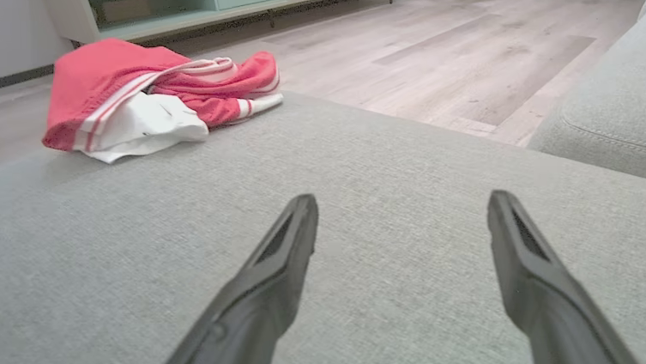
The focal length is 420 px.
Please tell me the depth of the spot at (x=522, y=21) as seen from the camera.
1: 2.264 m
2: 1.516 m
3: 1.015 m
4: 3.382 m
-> 1: 2.264 m
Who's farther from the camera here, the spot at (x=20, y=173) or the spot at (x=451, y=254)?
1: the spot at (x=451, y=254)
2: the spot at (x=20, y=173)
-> 2: the spot at (x=20, y=173)
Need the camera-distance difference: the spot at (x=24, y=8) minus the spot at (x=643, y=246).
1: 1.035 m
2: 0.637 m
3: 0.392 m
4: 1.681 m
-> 4: 1.681 m
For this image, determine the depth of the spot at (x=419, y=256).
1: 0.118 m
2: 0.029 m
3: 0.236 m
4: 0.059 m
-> 3: 0.236 m
